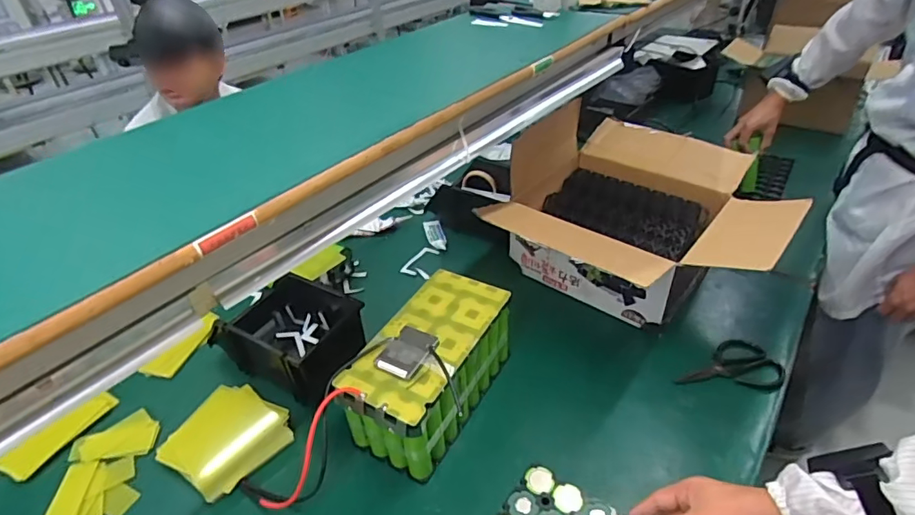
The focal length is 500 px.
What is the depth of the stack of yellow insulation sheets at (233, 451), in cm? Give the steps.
Edges: (201, 496), (288, 410)
Physical size ~ 18.5 cm
Size in pixels = sqrt((288 - 201)**2 + (496 - 410)**2) = 122 px
Distance = focal length * physical size / size in pixels = 500 * 18.5 / 122 = 75.8 cm
